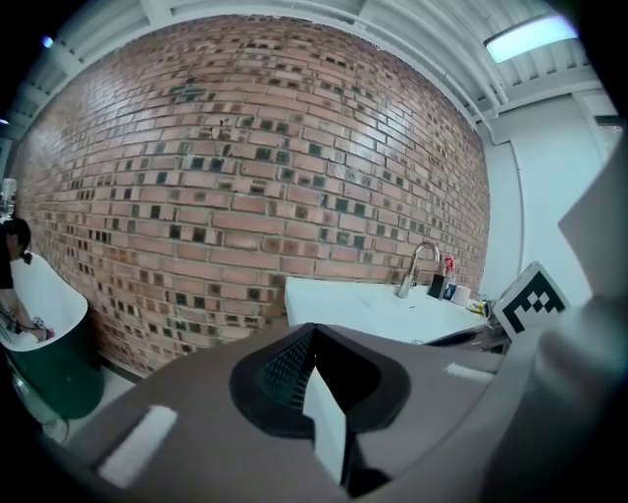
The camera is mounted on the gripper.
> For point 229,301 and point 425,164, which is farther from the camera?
point 425,164
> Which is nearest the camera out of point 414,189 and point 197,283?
point 197,283
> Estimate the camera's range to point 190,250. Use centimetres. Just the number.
41.5
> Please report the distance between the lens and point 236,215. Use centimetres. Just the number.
44.3
